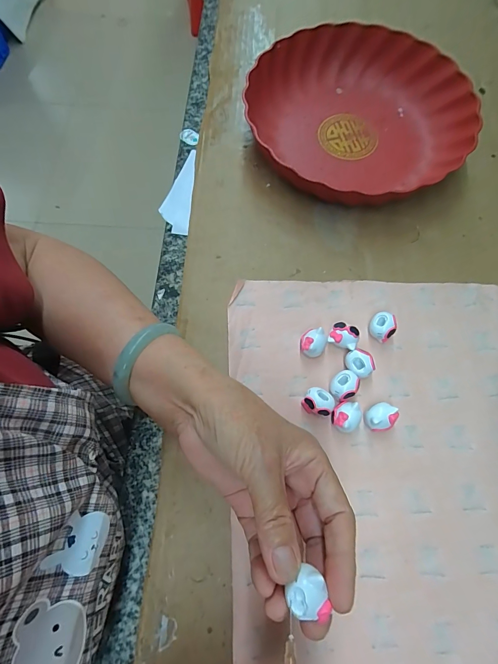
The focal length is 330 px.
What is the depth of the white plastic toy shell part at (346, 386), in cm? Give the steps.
Edge pixels: (332, 395), (356, 375)
True span ≈ 2.7 cm
Apparent span = √((356 − 332)² + (395 − 375)²) = 31 px
Depth = focal length × true span ÷ apparent span = 330 × 2.7 ÷ 31 = 28.7 cm
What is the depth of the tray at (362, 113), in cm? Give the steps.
Edge pixels: (245, 116), (481, 116)
True span ≈ 26.6 cm
Apparent span = 481 − 245 = 236 px
Depth = focal length × true span ÷ apparent span = 330 × 26.6 ÷ 236 = 37.2 cm
